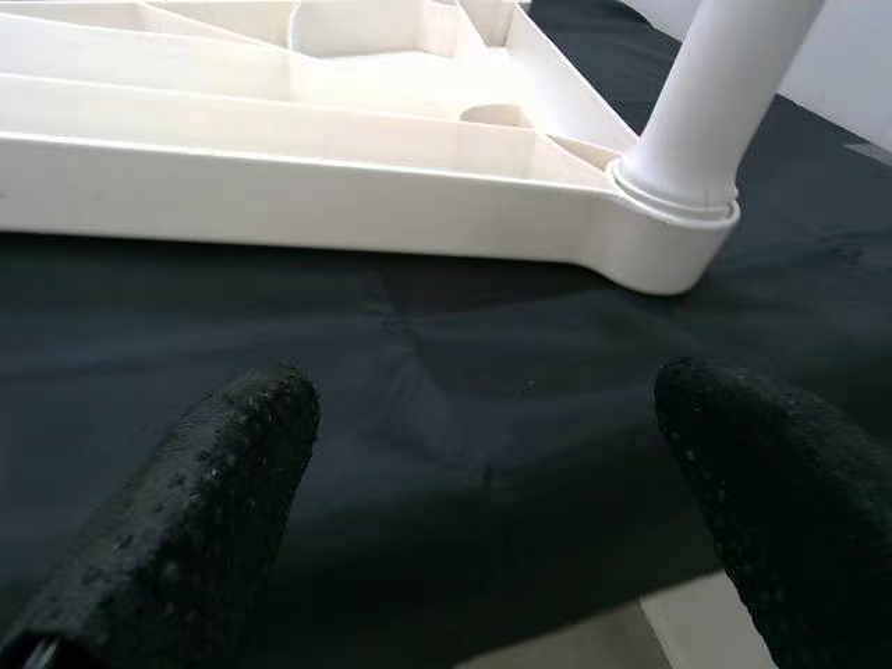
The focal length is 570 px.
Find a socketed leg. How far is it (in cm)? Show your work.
Location: (711, 98)
Endpoints: (670, 72), (764, 115)
Apparent size = sqrt((764 - 670)^2 + (115 - 72)^2) = 103 px
Physical size ≈ 3.9 cm
Depth = focal length * physical size / apparent size = 570 * 3.9 / 103 = 21.6 cm
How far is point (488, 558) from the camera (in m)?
0.182
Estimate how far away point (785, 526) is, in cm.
7.0
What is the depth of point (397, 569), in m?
0.168
